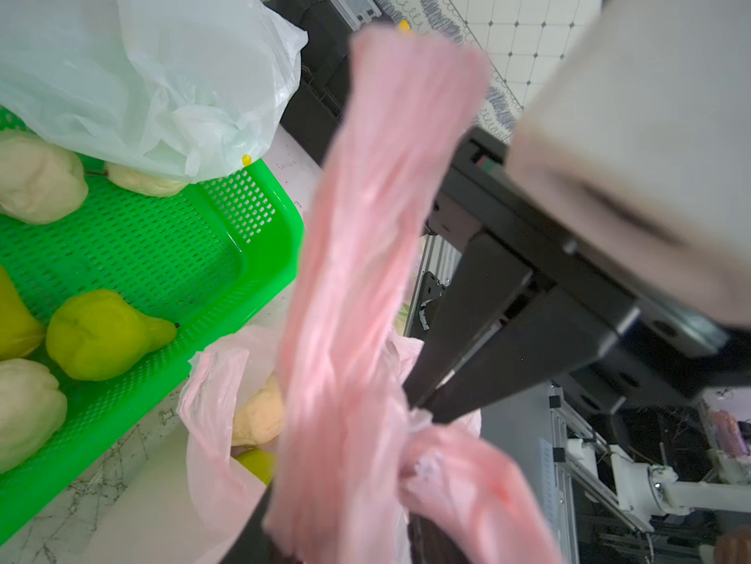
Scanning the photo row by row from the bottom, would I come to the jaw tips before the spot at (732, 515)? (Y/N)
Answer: N
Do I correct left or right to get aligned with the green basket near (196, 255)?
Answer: left
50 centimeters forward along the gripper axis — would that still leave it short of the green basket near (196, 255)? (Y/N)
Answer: N
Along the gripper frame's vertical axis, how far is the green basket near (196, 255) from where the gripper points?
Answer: down: 6.3 centimeters
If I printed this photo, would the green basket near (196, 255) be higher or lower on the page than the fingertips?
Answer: higher
